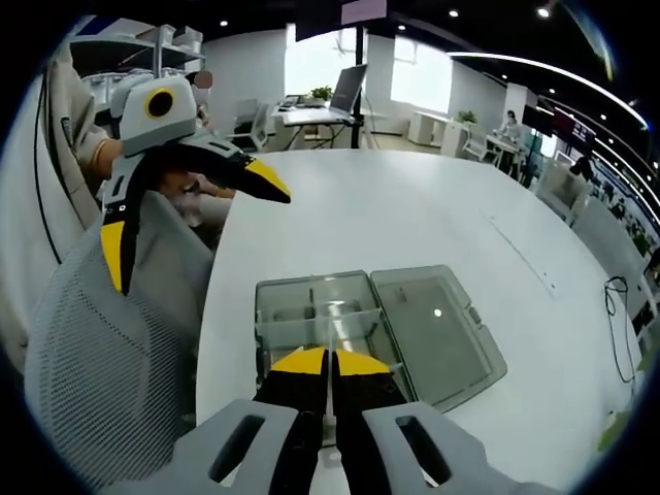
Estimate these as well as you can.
(1) depth of pixel (510, 208)
Measure in inches.
Solution: about 19.2 inches
(2) Please tell me the depth of pixel (376, 107) as seen from the camera. Measure in inches.
Solution: about 153.0 inches
(3) Along the viewing direction, how far away is pixel (226, 422) (inches)?
Solution: about 1.7 inches
(4) What's the range from the camera to pixel (316, 136) (inches)?
Solution: about 140.3 inches
(5) For this image, determine the depth of pixel (417, 199). Measure in inches.
Solution: about 18.1 inches
